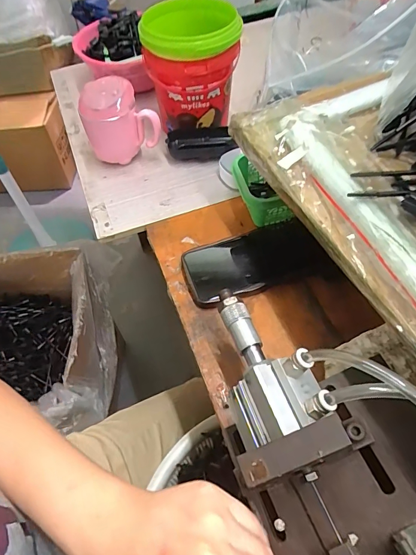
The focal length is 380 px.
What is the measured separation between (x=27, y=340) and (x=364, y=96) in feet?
2.715

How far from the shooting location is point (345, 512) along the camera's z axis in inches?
10.69

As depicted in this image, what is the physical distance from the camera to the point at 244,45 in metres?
0.774

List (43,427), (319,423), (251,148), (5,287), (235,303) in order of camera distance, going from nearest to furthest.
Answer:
(319,423) < (43,427) < (235,303) < (251,148) < (5,287)

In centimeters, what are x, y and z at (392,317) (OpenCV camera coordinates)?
(12.0, 2.6, 25.3)

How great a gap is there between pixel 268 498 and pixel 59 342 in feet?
2.361

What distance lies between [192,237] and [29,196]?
4.417 ft

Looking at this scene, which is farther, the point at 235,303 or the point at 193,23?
the point at 193,23

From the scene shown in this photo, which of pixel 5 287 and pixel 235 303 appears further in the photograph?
pixel 5 287

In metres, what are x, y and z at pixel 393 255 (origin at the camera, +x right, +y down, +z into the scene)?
(0.125, -0.015, 0.261)

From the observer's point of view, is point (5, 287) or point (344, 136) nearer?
point (344, 136)

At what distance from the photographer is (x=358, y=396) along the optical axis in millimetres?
244

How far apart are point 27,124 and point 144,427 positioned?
134.8 cm

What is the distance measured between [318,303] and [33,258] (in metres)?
0.657

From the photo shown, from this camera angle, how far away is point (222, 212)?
1.615ft

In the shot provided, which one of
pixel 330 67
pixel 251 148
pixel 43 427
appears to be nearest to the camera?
pixel 43 427

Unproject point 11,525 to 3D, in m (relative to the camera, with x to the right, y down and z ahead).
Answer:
(-0.116, 0.147, 0.217)

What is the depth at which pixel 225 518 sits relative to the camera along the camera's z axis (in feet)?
0.695

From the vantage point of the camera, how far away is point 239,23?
0.487 m

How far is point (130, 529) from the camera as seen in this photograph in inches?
8.43

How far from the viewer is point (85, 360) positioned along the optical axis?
70.0cm

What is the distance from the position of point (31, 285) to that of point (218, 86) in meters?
0.675

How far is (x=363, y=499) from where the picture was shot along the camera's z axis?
0.892ft
